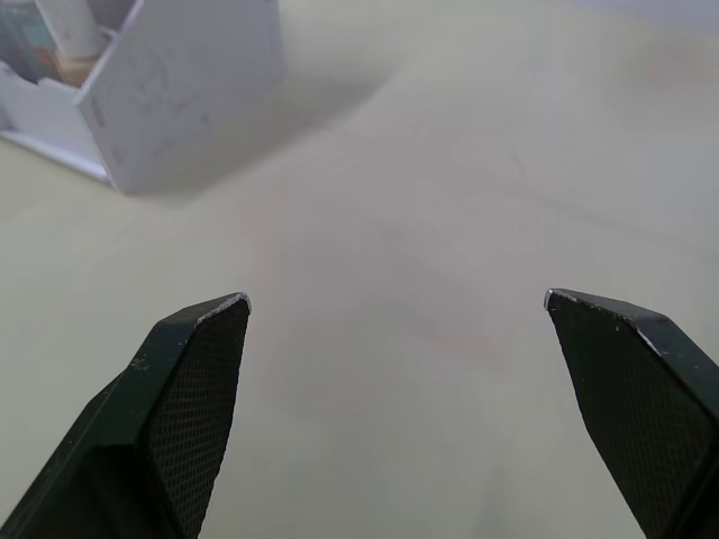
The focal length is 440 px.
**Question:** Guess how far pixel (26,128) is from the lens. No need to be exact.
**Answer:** Around 296 millimeters

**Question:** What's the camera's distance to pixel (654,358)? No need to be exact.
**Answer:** Around 66 millimeters

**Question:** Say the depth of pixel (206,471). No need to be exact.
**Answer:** Around 72 millimeters

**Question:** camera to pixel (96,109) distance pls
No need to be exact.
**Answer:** Around 246 millimeters

